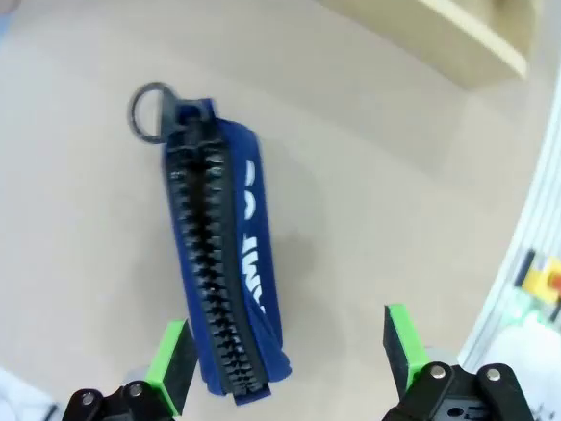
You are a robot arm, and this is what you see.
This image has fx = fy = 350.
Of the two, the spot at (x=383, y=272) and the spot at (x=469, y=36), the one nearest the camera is the spot at (x=469, y=36).
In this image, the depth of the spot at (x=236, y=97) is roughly 11.2 inches.
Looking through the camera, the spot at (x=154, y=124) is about 10.9 inches away.
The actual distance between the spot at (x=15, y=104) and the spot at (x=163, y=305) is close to 9.5 inches.
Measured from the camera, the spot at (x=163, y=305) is 11.6 inches away.
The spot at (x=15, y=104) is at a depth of 10.0 inches.
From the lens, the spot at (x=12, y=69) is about 9.8 inches away.
